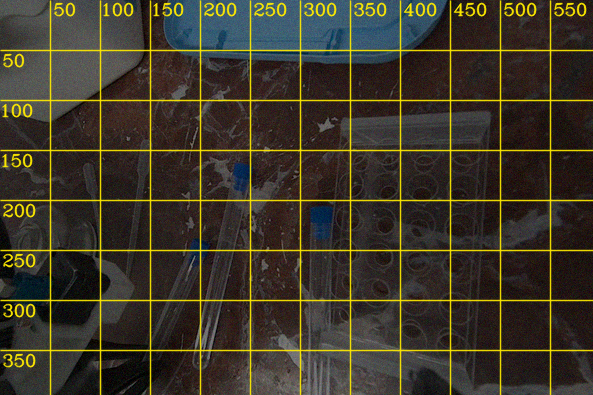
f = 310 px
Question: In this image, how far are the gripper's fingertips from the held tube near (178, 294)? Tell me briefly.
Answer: 7.9 in away.

